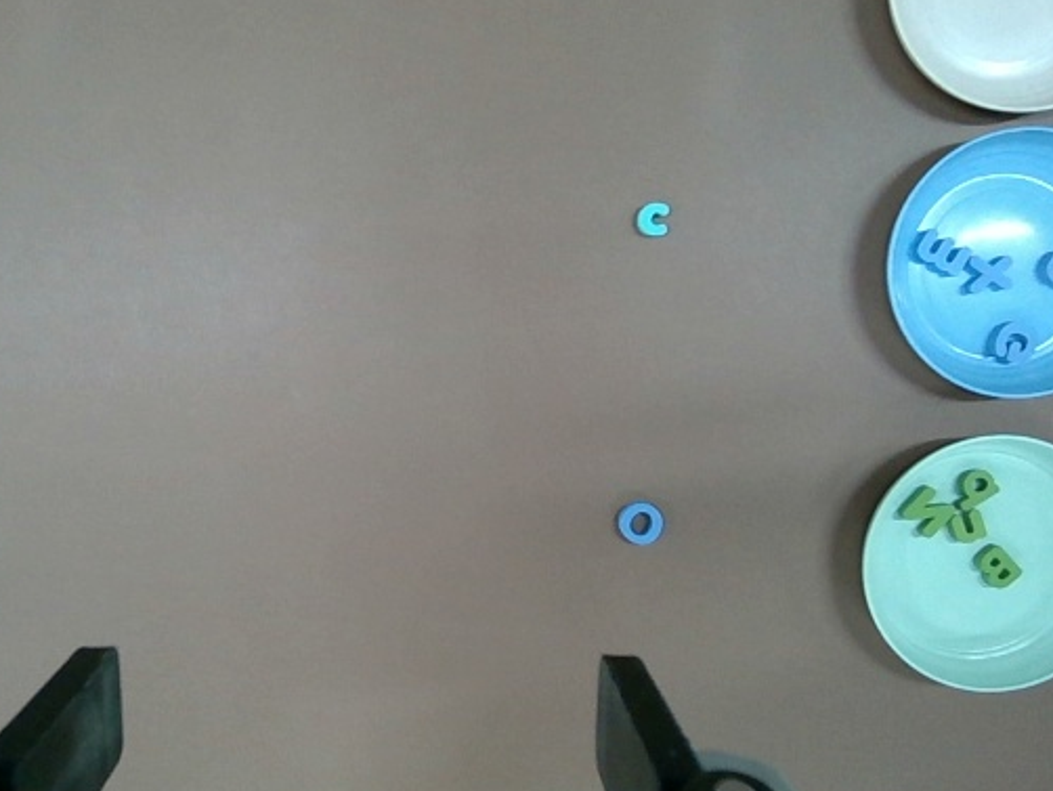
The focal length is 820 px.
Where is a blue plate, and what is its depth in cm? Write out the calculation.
Pixel: (980, 273)
Edge pixels: (981, 139), (981, 393)
Apparent size = 393 − 139 = 254 px
Real size ≈ 18.8 cm
Distance from the camera = focal length × real size ÷ apparent size = 820 × 18.8 ÷ 254 = 60.7 cm
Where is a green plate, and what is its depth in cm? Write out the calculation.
Pixel: (976, 634)
Edge pixels: (969, 441), (969, 689)
Apparent size = 689 − 441 = 248 px
Real size ≈ 19.2 cm
Distance from the camera = focal length × real size ÷ apparent size = 820 × 19.2 ÷ 248 = 63.5 cm
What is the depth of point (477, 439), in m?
0.639
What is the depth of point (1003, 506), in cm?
62.5
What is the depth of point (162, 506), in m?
0.649
